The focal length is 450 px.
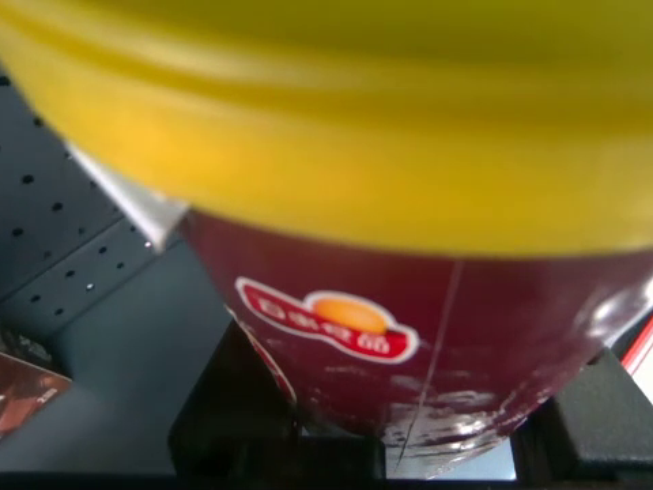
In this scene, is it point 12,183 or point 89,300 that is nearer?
point 12,183

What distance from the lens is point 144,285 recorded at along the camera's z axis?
0.348m

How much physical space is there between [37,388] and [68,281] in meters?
0.069

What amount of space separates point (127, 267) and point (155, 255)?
0.86 inches

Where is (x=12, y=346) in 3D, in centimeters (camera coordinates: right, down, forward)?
(-18.1, 5.9, 27.8)

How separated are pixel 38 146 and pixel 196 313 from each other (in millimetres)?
141

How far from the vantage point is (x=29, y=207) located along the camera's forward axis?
0.270 metres

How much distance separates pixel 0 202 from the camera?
0.258m

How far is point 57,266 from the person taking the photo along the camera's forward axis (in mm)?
303

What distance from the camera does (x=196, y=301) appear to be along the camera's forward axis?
0.337 metres

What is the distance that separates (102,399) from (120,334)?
4.5cm

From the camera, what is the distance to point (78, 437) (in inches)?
11.65

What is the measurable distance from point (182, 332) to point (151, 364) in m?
0.028

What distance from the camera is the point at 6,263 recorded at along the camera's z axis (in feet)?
0.917

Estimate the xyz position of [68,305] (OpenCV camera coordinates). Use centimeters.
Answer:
(-17.7, 4.2, 32.7)

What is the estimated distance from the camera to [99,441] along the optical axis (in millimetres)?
294

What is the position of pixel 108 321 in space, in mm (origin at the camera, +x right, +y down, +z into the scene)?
(-154, 55, 336)

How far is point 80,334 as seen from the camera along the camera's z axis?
33.3 cm

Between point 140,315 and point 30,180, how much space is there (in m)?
0.116
